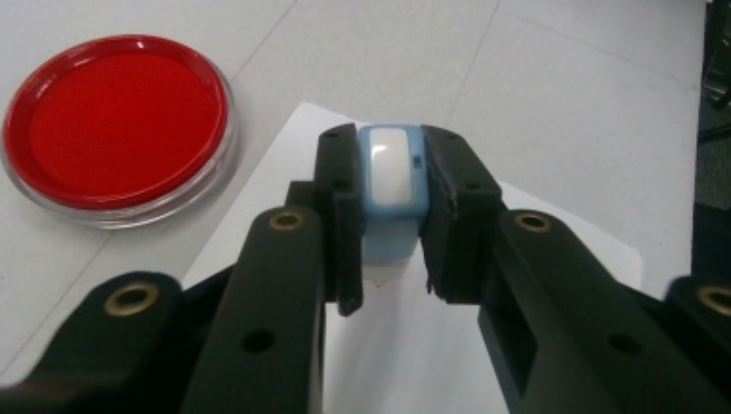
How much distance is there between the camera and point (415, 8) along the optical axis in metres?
0.21

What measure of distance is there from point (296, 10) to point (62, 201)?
0.434 ft

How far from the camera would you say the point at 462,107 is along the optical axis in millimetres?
184

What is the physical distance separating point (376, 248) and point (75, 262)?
10.6 cm

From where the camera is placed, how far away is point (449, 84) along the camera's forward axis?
18.9 centimetres

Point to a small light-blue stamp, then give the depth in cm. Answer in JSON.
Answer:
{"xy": [390, 186], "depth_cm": 9.9}

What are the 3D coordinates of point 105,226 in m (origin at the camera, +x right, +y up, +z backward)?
(-0.090, -0.007, -0.142)

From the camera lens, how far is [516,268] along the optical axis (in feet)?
0.23

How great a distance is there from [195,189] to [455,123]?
0.359 feet

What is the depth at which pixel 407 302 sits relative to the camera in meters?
0.14

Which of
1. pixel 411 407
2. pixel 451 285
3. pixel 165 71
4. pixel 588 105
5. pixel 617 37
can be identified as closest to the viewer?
pixel 451 285

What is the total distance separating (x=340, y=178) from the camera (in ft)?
0.29

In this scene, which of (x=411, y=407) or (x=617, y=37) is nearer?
(x=411, y=407)

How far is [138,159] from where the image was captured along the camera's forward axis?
5.64 inches

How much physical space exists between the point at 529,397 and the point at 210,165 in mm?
123

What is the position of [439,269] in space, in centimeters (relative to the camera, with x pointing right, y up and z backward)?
(1.6, -1.4, -9.2)

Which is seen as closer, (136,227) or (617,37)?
(136,227)

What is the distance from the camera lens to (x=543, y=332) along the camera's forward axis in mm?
62
